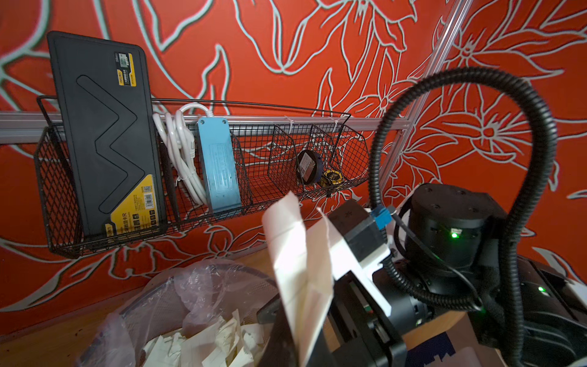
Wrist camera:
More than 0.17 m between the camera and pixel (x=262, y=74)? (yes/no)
yes

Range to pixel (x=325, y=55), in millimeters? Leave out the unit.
471

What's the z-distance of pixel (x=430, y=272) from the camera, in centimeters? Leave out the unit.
18.0

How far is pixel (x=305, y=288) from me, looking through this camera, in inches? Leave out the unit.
3.1

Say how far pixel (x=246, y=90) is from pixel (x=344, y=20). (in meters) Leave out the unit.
0.264

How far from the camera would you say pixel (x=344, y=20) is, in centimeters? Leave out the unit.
45.5

